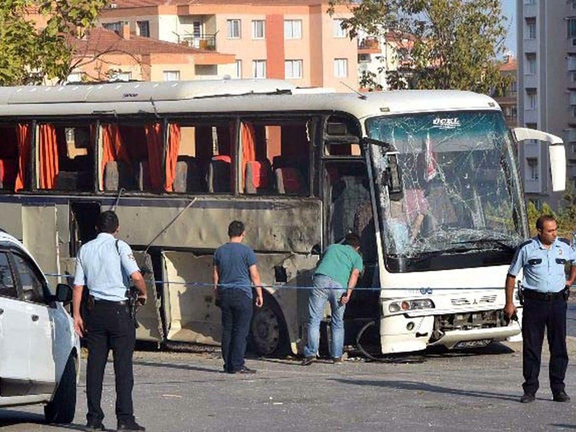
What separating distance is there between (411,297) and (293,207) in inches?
77.7

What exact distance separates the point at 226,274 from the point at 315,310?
4.76 ft

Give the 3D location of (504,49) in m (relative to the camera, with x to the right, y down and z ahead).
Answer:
(6.44, -4.97, 48.16)

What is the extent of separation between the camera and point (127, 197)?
21807 millimetres

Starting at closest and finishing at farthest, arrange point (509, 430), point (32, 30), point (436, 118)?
point (509, 430), point (436, 118), point (32, 30)

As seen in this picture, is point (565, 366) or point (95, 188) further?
point (95, 188)

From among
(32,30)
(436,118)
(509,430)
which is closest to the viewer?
(509,430)

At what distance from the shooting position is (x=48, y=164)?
2288cm

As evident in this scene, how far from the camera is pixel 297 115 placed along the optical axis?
20.4 m

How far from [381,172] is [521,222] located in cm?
194

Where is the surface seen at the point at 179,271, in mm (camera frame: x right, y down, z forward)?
(-1446, 747, 21524)

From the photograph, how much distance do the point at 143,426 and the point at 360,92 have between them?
311 inches

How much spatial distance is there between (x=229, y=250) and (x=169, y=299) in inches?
131

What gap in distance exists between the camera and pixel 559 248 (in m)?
14.7

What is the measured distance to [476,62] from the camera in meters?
47.8

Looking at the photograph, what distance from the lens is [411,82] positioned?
49.0 meters

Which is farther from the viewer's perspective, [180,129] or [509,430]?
[180,129]

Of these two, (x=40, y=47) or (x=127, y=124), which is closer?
(x=127, y=124)

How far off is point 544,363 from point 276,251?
3.64 metres

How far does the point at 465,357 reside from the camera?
20.1 meters

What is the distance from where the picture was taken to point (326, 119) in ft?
65.7

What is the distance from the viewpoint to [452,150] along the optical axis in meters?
19.8

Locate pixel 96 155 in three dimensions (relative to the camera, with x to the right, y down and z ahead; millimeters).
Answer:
(-2661, -844, 22298)
